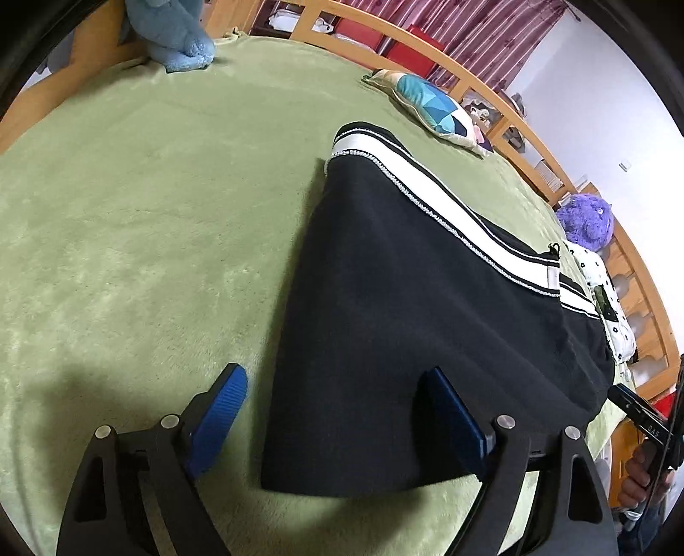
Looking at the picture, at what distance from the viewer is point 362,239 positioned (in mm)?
136

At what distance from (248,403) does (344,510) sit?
0.064 metres

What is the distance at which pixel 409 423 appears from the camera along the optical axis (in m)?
0.104

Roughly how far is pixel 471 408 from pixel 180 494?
0.296ft

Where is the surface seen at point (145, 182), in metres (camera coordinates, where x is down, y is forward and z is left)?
(-0.077, 0.128, 0.128)

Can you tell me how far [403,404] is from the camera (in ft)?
0.352

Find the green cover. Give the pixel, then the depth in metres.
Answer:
(149, 213), 0.120 metres

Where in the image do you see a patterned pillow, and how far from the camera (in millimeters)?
(432, 107), 474 millimeters

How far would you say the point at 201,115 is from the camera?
19.4cm

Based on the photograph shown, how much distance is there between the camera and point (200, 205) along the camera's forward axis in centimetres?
14.0

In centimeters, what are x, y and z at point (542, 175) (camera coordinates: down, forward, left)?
(-82.5, 122.8, -137.4)

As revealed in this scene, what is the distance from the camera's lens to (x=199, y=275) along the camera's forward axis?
0.388ft

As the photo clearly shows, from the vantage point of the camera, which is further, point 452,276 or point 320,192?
point 320,192

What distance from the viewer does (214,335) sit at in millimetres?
108

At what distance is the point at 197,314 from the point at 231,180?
10.6 cm

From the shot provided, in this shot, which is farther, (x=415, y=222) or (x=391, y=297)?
(x=415, y=222)

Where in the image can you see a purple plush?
(586, 220)

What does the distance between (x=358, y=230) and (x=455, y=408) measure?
0.099 metres

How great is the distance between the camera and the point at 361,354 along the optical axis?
0.112 meters

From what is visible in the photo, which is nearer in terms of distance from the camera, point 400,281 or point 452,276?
point 400,281

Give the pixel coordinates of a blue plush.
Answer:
(179, 38)

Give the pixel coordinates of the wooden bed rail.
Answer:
(486, 93)
